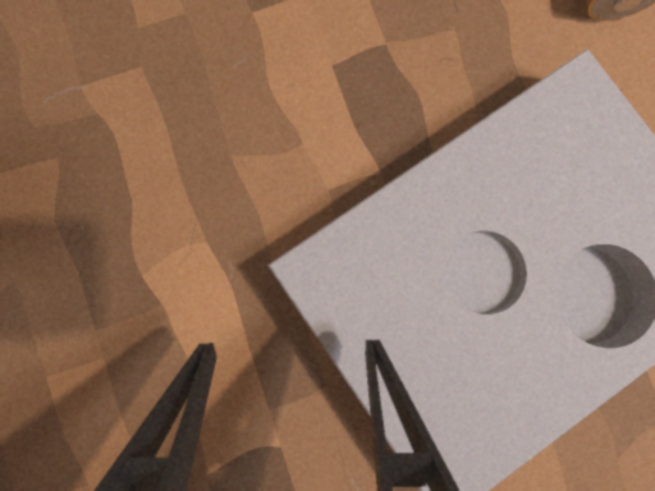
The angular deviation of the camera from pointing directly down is 6 deg.
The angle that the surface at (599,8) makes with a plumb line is 1 deg.
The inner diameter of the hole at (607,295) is 2.8 centimetres.
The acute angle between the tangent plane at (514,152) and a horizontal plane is 0 deg.
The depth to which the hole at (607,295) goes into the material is 0.9 centimetres.
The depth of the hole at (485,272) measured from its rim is 0.4 centimetres.
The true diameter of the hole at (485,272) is 2.2 centimetres.
